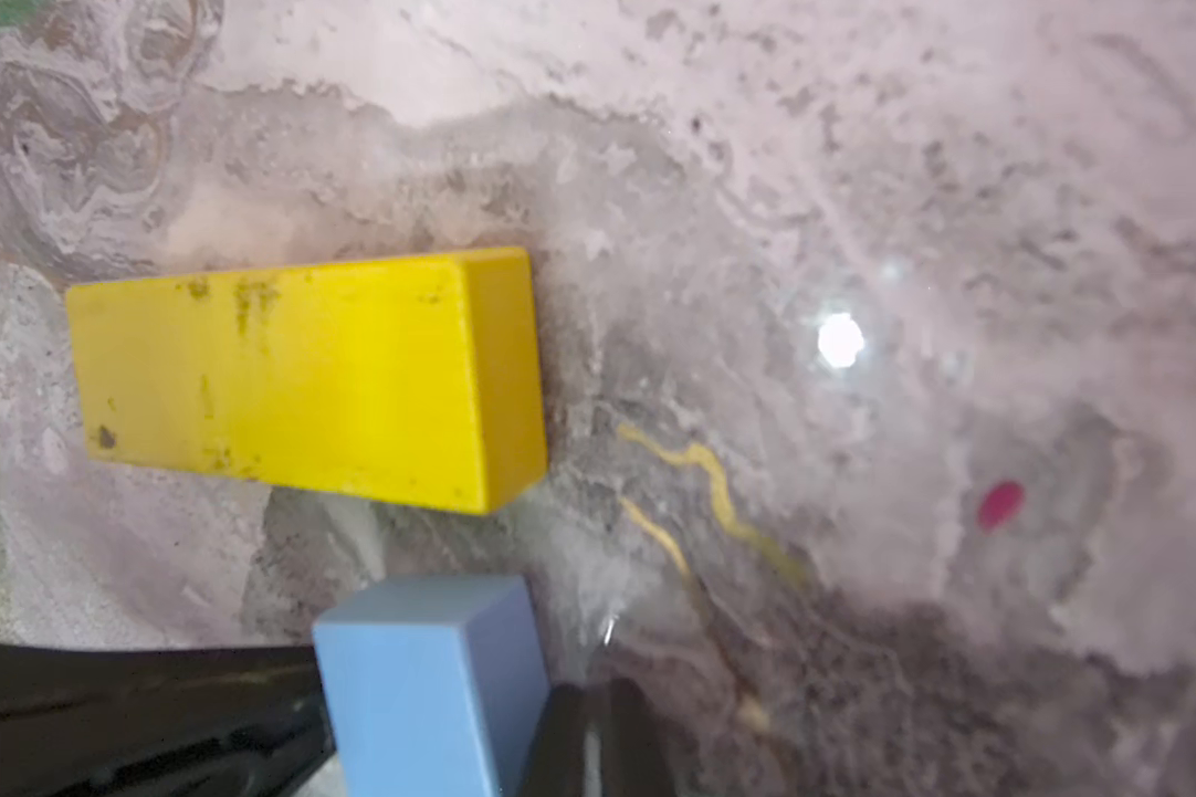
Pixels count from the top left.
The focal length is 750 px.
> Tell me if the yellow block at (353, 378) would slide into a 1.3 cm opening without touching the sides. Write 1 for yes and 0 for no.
0
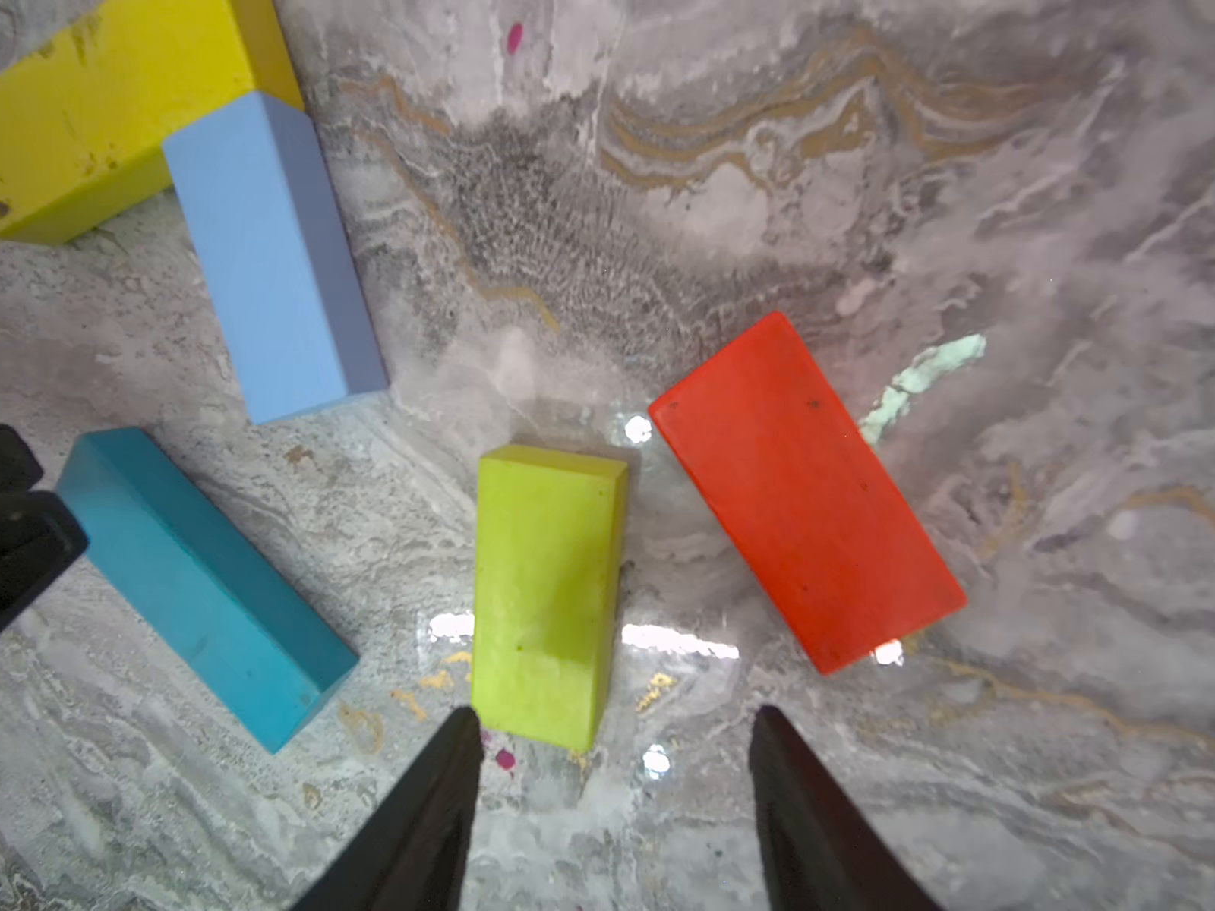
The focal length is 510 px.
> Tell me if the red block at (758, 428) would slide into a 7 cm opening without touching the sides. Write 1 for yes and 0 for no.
1
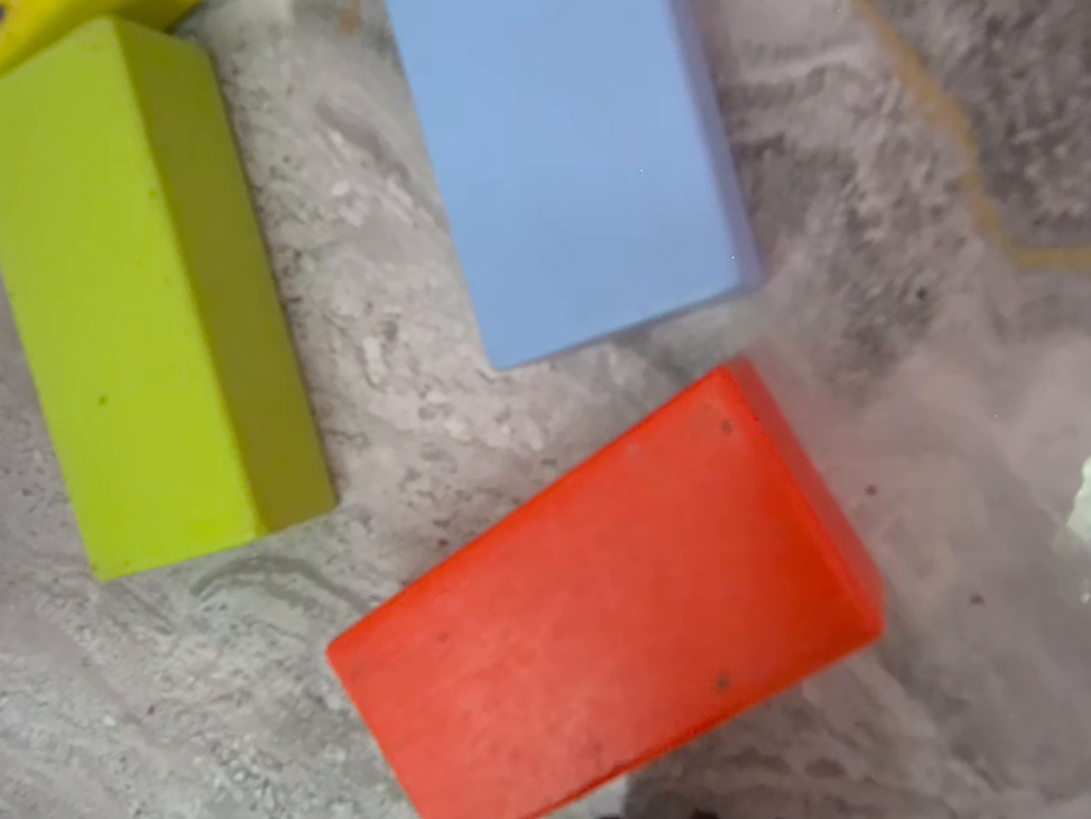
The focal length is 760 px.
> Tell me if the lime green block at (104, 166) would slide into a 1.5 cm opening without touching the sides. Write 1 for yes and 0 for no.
0
